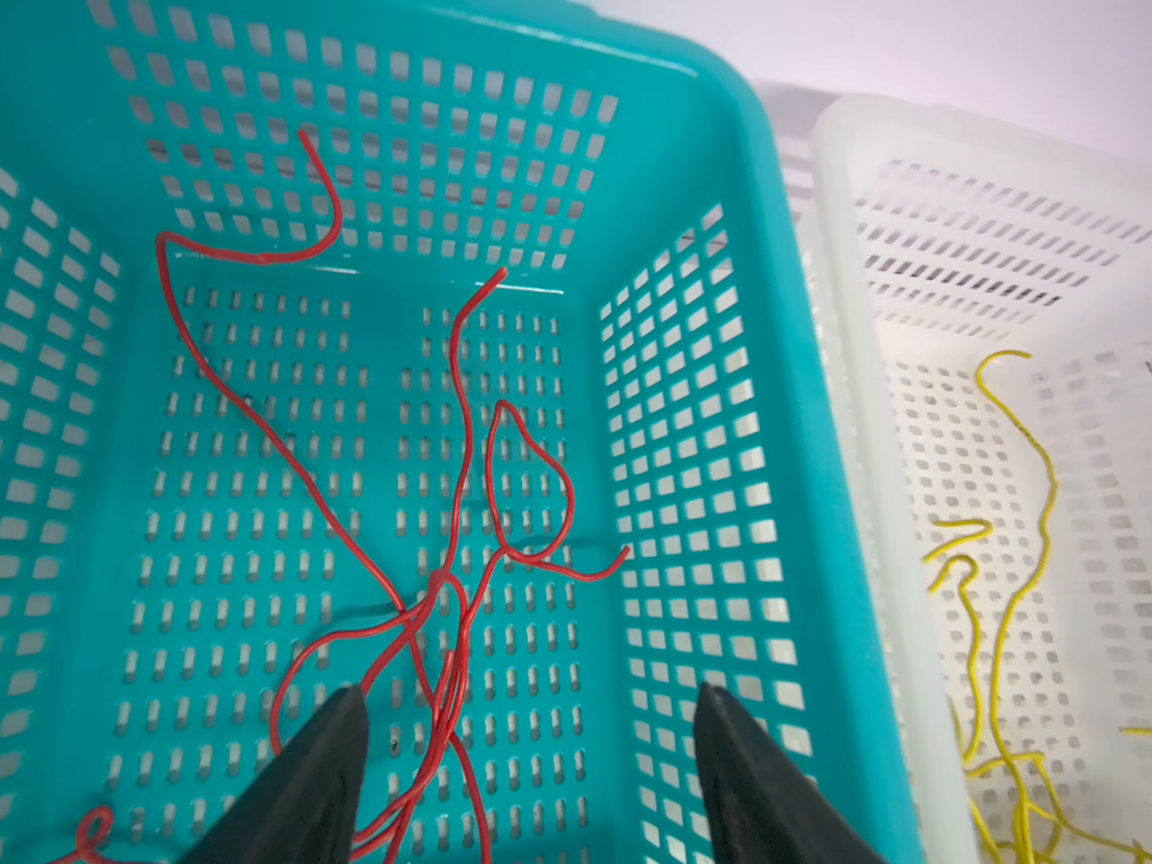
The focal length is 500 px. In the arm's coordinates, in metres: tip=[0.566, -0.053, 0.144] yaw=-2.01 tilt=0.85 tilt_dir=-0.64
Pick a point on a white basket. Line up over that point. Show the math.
White basket: pixel (1115, 268)
Going straight down, the gripper lands at: (469, 681)
Gap right in the image ≈ 0.324 m
Gap up in the image ≈ 0.181 m
Image right, in the arm's axes = (cos(yaw), sin(yaw)) = (cos(-2.01), sin(-2.01)) = (-0.425, -0.905)
Image up, in the arm's axes = (-sin(yaw), cos(yaw)) = (0.905, -0.425)
Move = gap right · image right + gap up · image up = 0.324 · (-0.425, -0.905) + 0.181 · (0.905, -0.425) = (0.026, -0.370) m
Goal = tip + move = (0.566, -0.053) + (0.026, -0.370) = (0.592, -0.423) m
Length of the move = √(0.026² + (-0.370)²) = 0.371 m
Lined up already (within 0.02 m)? 0.371 ≥ 0.02, so no
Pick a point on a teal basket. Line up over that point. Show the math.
Teal basket: pixel (93, 566)
Going straight down, the gripper lands at: (469, 681)
Gap right in the image ≈ -0.132 m
Gap up in the image ≈ 0.037 m
Image right, in the arm's axes = (cos(yaw), sin(yaw)) = (cos(-2.01), sin(-2.01)) = (-0.425, -0.905)
Image up, in the arm's axes = (-sin(yaw), cos(yaw)) = (0.905, -0.425)
Move = gap right · image right + gap up · image up = -0.132 · (-0.425, -0.905) + 0.037 · (0.905, -0.425) = (0.090, 0.104) m
Goal = tip + move = (0.566, -0.053) + (0.090, 0.104) = (0.656, 0.051) m
Length of the move = √(0.090² + 0.104²) = 0.138 m
Lined up already (within 0.02 m)? 0.138 ≥ 0.02, so no
